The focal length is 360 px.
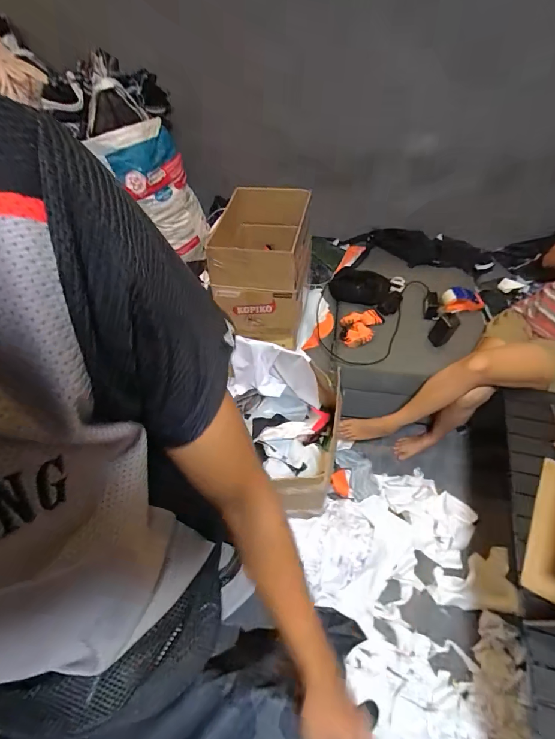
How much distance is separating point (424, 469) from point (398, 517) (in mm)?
260

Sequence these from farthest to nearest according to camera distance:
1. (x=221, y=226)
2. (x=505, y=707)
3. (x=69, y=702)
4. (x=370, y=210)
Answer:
(x=221, y=226)
(x=370, y=210)
(x=505, y=707)
(x=69, y=702)

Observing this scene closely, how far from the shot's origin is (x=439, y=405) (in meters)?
1.156

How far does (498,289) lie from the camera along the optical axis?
1439mm

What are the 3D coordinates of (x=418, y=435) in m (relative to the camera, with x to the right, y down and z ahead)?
(0.569, 0.268, 1.449)

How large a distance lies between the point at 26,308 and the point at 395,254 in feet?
5.516

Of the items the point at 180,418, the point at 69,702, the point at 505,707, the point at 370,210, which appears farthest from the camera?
the point at 370,210

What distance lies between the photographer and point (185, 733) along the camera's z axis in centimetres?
46.7

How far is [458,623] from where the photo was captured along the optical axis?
1111 mm

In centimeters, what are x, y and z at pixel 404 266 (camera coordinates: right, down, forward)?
(56.7, -46.0, 159.4)

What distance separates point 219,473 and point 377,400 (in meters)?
1.107

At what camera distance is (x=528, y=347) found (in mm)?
1066

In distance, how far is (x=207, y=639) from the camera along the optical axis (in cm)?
37.5

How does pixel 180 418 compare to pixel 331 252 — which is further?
pixel 331 252

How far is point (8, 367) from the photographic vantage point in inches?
5.39

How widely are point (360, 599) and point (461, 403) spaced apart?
722 mm

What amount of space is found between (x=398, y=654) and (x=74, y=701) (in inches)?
43.39

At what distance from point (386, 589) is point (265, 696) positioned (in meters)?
0.846

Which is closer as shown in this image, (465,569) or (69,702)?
(69,702)

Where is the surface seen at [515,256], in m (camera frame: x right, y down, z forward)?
(1.002, -0.479, 1.509)

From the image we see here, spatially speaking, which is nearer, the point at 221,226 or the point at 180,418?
the point at 180,418

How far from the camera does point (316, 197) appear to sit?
56.90 inches

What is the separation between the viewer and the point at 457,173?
126.5 cm
